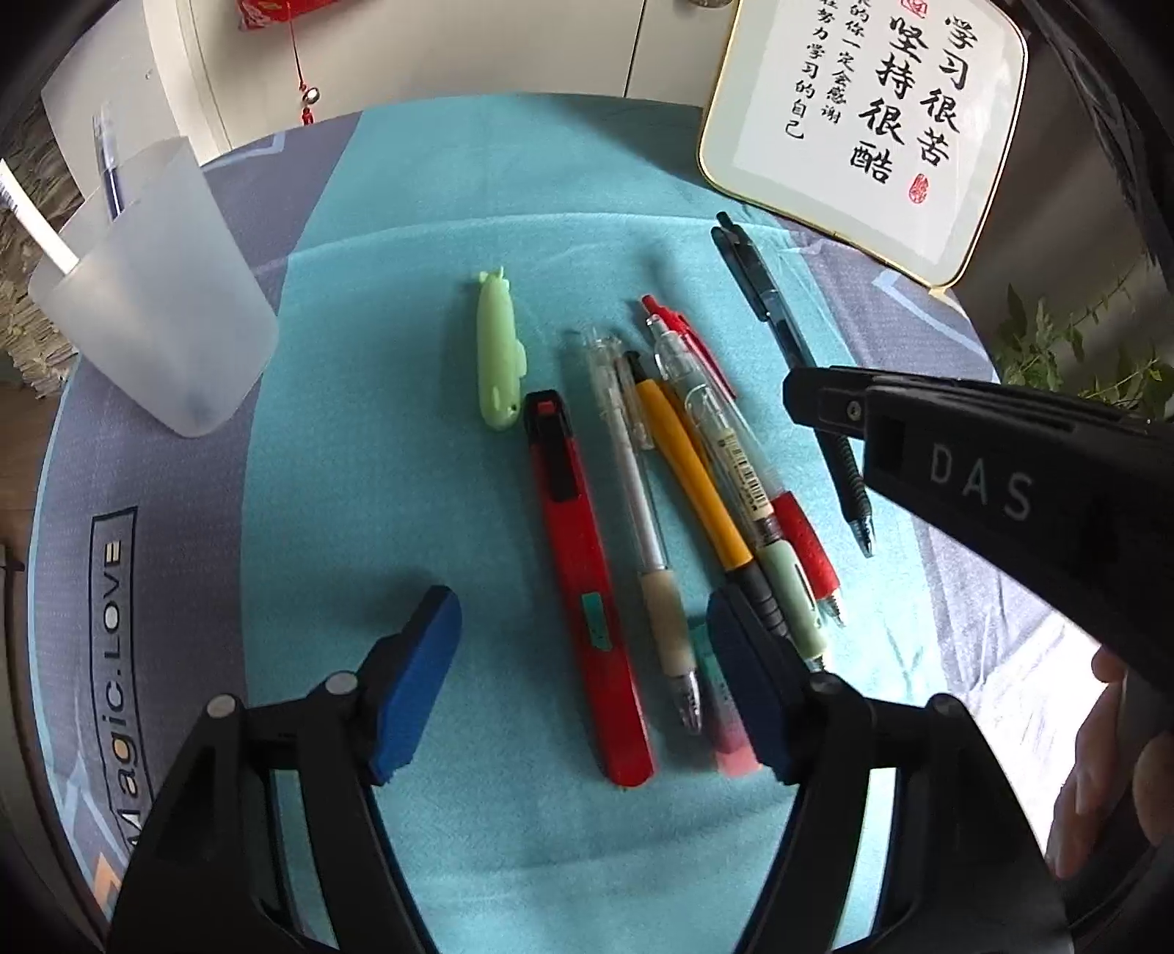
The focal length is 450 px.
**Question:** If this photo were flipped horizontally, which side of the green shark-shaped cutter would the green grip appear on, right or left?
**Answer:** left

**Question:** If a vertical line swept across the image from left to right, which would it hit last: the green grip or the green shark-shaped cutter?
**Answer:** the green grip

